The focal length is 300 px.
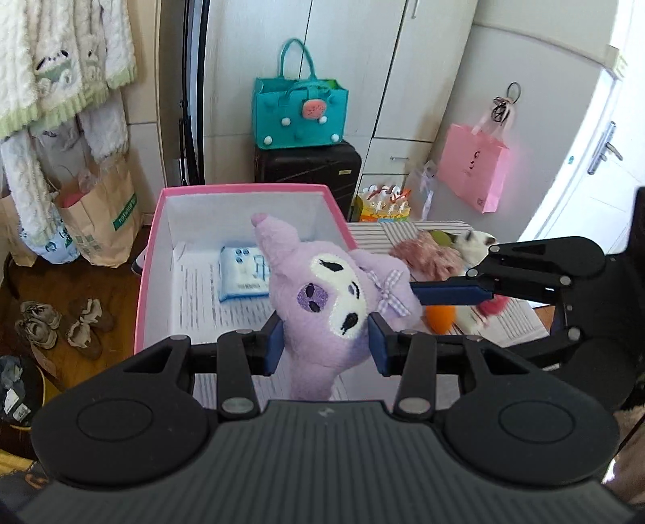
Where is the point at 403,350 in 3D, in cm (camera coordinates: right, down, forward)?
(2.9, 3.8, 10.6)

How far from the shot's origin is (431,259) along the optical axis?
0.40 meters

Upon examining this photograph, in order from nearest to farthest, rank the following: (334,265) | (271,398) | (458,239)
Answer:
(334,265), (271,398), (458,239)

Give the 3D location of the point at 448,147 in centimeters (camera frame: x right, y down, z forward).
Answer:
(50.5, -41.5, 111.1)

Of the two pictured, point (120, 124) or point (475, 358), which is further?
point (120, 124)

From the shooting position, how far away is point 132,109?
34.58 inches

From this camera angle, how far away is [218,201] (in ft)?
1.12

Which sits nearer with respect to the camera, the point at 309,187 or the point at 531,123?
the point at 309,187

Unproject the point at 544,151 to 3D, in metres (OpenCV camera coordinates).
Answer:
(0.720, -0.320, 0.759)

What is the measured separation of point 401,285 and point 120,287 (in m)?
1.24

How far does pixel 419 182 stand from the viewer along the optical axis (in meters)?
1.36

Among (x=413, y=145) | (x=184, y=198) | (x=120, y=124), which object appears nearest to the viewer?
(x=184, y=198)

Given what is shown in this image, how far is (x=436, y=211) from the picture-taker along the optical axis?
4.424 ft

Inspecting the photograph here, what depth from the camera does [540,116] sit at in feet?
2.44

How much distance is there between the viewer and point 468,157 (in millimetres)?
1031

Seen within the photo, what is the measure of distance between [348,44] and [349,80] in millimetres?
143

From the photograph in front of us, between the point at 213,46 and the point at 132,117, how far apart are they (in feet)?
1.42

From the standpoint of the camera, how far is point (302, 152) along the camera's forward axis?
948 mm

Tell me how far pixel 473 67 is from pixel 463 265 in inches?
42.06

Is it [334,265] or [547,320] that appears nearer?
[334,265]

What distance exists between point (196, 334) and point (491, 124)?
3.736ft

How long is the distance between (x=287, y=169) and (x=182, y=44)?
0.73 m

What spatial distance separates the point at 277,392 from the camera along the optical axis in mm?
275
